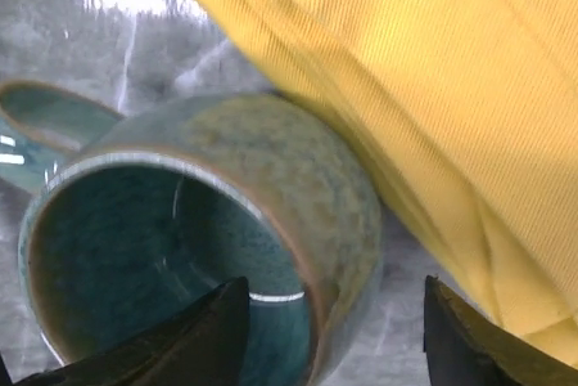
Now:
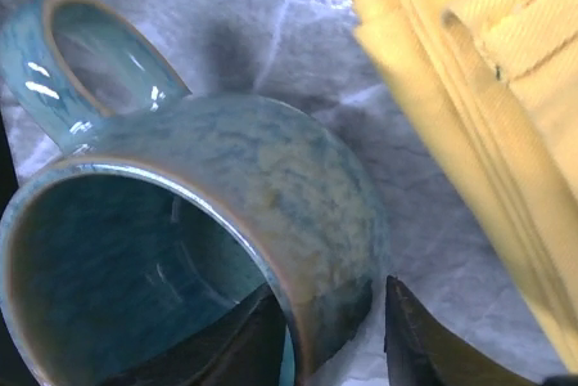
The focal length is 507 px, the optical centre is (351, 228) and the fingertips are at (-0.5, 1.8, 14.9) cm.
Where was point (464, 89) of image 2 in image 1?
[275, 16]
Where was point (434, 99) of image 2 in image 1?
[262, 35]
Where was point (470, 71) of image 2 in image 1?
out of view
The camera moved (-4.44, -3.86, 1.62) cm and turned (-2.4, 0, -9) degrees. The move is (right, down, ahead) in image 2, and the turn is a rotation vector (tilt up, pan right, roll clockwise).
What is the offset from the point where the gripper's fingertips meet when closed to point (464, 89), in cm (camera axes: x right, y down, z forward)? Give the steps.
In image 1: (275, 16)
Lens distortion: small
Without the rotation = (275, 16) rotated by (2.4, 0, 9) degrees = (310, -19)
Disparity in x = 310 - 464 = -154 px
Pixels from centre = 310 - 351 = -41 px
Depth = (focal length * move right - pixels from centre * move ahead) / disparity = (507 * (-4.44) - (-41) * 1.62) / (-154) = (-2251.08 - (-66.42)) / (-154) = -2184.66 / (-154) = 14.2 cm
Right of the camera = (x - centre x) * depth / focal length = (464 - 351) * 14.2 / 507 = 3.2 cm
Down from the camera = (y - centre y) * depth / focal length = (89 - 228) * 14.2 / 507 = -3.9 cm
Offset = (right, down, depth) - fingertips = (3.2, -3.9, 14.2) - (-0.5, 1.8, 14.9) = (3.7, -5.7, -0.7) cm
Between the fingers? no
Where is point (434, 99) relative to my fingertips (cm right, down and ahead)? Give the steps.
In image 1: (262, 35)
Lens distortion: small
Without the rotation = (262, 35) rotated by (2.4, 0, 9) degrees = (294, -1)
Disparity in x = 294 - 434 = -140 px
Pixels from centre = 294 - 351 = -57 px
Depth = (focal length * move right - pixels from centre * move ahead) / disparity = (507 * (-4.44) - (-57) * 1.62) / (-140) = (-2251.08 - (-92.34)) / (-140) = -2158.74 / (-140) = 15.4 cm
Right of the camera = (x - centre x) * depth / focal length = (434 - 351) * 15.4 / 507 = 2.5 cm
Down from the camera = (y - centre y) * depth / focal length = (99 - 228) * 15.4 / 507 = -3.9 cm
Offset = (right, down, depth) - fingertips = (2.5, -3.9, 15.4) - (-0.5, 1.8, 14.9) = (3.0, -5.7, 0.5) cm
Between the fingers? no
